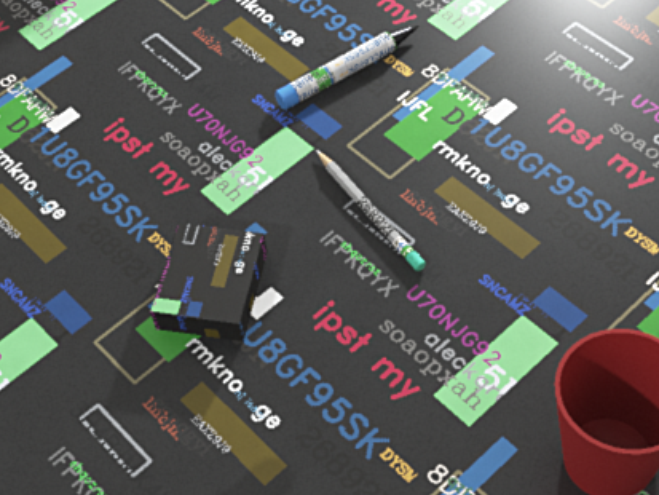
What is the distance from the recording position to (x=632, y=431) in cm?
91.1

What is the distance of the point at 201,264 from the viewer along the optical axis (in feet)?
3.25

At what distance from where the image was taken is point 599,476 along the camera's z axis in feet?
2.79

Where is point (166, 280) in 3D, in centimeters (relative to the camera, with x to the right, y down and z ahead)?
(-12.7, 2.5, 98.3)

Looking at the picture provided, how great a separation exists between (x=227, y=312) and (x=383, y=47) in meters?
0.31

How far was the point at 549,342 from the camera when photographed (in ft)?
3.15

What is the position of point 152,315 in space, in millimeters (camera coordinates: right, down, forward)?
(-136, 52, 972)

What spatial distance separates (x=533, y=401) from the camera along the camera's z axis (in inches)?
36.77

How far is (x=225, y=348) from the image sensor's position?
0.98 metres

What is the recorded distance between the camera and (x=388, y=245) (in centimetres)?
102.2

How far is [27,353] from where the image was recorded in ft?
3.24

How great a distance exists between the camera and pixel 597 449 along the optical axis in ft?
2.64

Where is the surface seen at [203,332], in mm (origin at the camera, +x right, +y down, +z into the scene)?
(-98, 66, 980)
